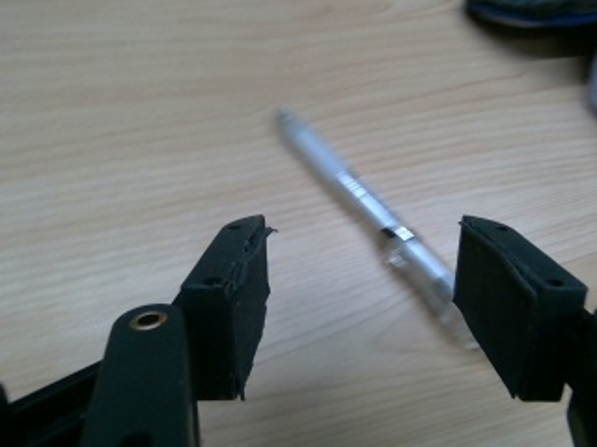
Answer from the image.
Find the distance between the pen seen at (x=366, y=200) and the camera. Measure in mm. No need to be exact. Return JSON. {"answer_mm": 164}
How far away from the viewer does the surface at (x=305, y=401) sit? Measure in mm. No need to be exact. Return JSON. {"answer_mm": 128}
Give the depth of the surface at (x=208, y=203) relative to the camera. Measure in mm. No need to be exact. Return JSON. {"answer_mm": 172}
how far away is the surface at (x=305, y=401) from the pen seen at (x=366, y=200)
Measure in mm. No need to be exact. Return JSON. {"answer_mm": 80}
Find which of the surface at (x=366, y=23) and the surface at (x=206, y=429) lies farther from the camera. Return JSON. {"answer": "surface at (x=366, y=23)"}
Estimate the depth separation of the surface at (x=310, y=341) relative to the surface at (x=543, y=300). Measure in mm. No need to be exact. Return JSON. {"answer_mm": 72}
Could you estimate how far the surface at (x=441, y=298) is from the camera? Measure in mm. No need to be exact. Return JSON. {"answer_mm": 142}
